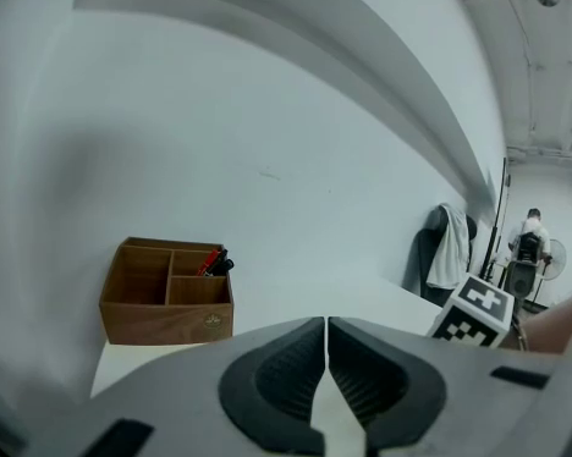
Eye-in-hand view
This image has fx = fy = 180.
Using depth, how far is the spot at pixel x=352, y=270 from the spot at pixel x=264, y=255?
Close to 33.3 cm.
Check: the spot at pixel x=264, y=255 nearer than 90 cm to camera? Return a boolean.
True
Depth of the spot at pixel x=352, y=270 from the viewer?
It's about 61.1 cm away.
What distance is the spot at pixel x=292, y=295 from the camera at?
Depth: 47.0 cm.
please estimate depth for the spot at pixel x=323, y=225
About 51.3 cm.
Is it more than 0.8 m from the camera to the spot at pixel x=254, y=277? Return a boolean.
False
